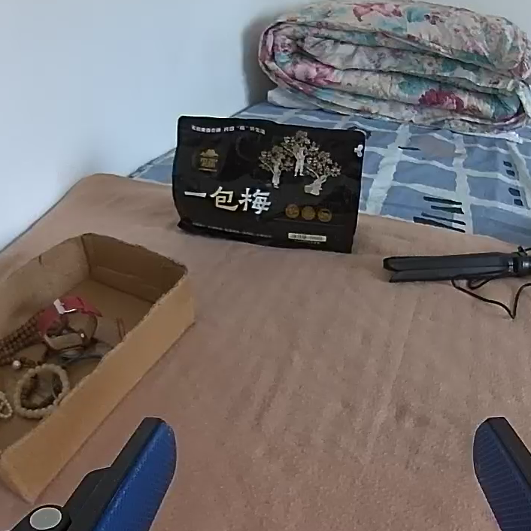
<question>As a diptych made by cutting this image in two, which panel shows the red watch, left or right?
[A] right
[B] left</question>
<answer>B</answer>
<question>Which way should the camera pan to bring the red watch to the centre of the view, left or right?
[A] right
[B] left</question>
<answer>B</answer>
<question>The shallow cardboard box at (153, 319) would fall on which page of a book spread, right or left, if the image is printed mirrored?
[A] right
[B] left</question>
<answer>A</answer>
